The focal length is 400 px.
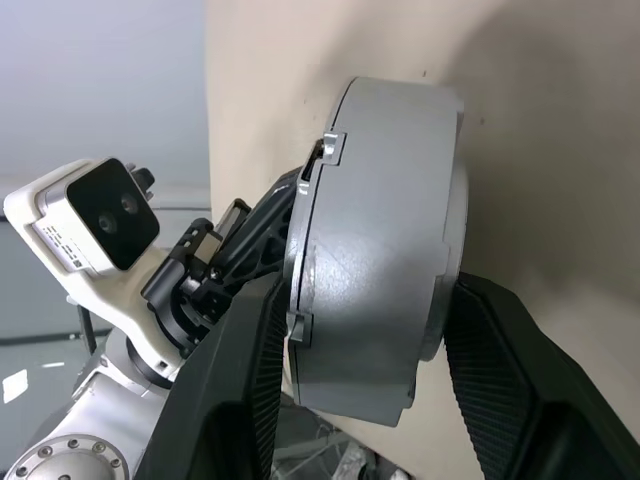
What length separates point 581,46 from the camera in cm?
9.9

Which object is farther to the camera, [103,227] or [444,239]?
[103,227]

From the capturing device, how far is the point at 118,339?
19.2 centimetres

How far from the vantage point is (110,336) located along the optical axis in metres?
0.193

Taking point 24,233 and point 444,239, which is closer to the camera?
point 444,239

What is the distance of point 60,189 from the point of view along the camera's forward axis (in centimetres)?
13.8

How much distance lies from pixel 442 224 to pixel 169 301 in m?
0.113

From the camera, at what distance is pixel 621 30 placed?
91 millimetres

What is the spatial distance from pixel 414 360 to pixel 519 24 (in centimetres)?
10.3

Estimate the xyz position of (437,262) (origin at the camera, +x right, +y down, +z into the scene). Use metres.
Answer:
(0.024, 0.004, 0.077)

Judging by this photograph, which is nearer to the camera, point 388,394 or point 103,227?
point 388,394

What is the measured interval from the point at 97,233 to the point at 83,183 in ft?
0.062

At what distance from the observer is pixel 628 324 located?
9.0 centimetres

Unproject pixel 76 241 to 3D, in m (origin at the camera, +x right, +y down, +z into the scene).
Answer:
(-0.087, 0.001, 0.143)

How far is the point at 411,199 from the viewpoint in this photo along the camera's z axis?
80 mm

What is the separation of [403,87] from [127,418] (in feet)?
0.623

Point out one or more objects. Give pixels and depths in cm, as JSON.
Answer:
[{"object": "motor housing", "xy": [386, 270], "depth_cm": 7.8}, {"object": "lid", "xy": [299, 250], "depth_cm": 8.2}]

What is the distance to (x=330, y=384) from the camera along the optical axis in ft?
0.299
